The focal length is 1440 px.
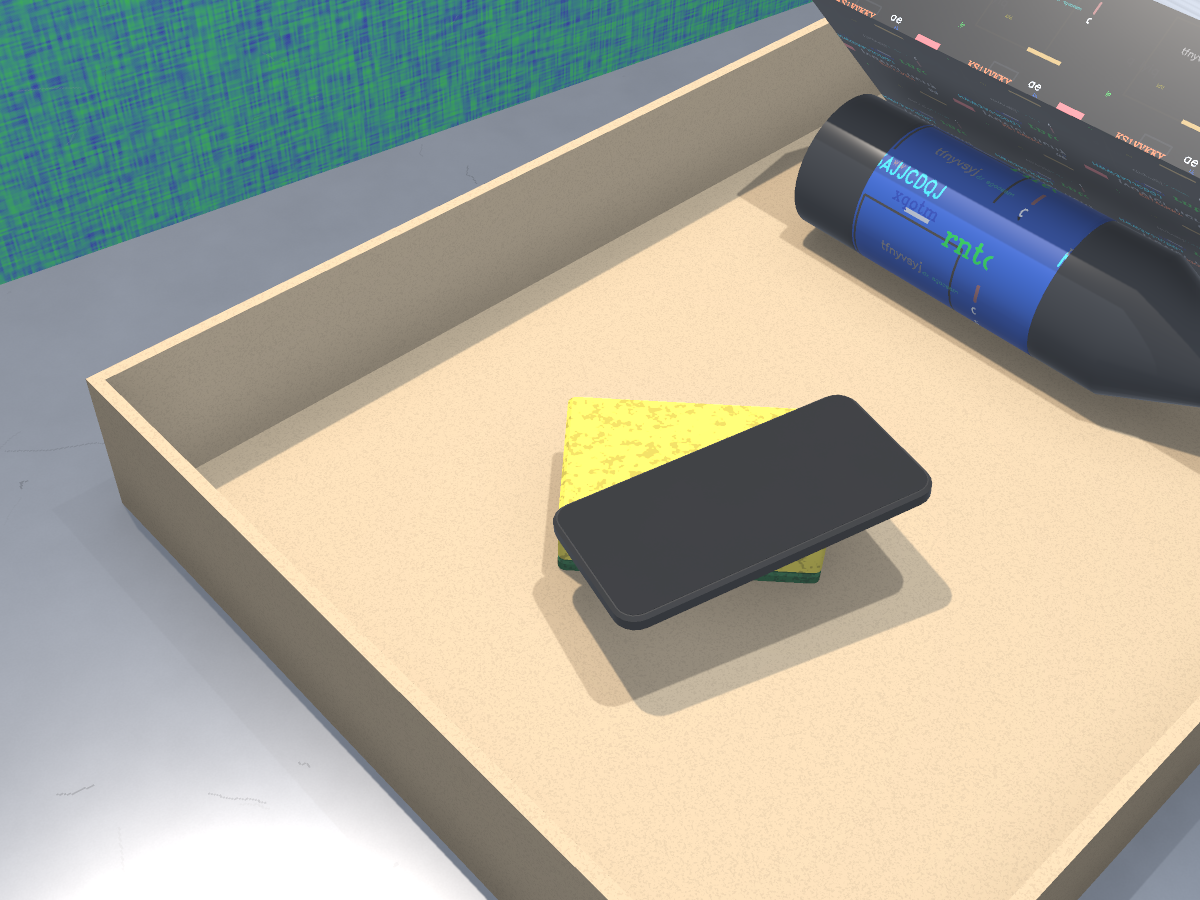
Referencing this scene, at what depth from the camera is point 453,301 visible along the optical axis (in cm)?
72.2

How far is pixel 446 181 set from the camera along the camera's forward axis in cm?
82.9

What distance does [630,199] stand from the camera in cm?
78.0

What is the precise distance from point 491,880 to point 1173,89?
0.426 meters

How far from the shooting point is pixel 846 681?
1.919 feet

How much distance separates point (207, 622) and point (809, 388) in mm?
306

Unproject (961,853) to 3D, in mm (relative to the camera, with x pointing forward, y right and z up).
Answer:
(532, 133, -149)

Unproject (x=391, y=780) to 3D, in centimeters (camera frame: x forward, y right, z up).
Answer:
(54.3, -7.9, -12.4)

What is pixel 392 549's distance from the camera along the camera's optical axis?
627 mm

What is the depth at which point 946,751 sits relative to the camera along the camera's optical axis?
0.563m

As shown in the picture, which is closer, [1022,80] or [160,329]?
[1022,80]

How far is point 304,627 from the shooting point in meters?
0.532

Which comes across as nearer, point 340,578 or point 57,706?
point 57,706

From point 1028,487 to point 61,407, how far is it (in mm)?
457

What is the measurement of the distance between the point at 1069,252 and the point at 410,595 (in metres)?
0.345

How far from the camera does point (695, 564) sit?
0.562 m

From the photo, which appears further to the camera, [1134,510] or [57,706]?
[1134,510]
